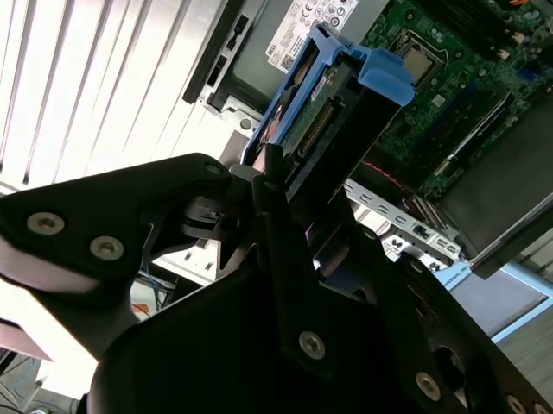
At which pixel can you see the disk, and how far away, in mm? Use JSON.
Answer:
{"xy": [333, 103], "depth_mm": 126}

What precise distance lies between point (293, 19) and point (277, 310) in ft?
0.83

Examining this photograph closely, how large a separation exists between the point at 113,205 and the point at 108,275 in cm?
2.1

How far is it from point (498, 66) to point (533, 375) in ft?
8.15

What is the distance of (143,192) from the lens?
8.8 centimetres

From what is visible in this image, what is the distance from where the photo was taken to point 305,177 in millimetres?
131

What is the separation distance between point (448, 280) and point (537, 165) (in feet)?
0.78

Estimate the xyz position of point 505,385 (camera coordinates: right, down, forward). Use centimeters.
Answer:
(5.7, 4.5, 8.3)

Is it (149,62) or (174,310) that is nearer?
(174,310)

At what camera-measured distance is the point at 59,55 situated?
43.4 centimetres

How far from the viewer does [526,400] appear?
0.270 ft

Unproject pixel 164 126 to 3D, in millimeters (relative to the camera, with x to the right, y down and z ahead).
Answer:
(-156, -110, 477)

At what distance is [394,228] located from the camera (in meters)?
0.39

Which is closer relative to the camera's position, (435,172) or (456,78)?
(456,78)

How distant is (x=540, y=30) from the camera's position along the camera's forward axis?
375 millimetres

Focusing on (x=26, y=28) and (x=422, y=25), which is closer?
(x=422, y=25)

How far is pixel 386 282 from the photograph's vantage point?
0.312 feet

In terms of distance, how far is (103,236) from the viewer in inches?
2.82
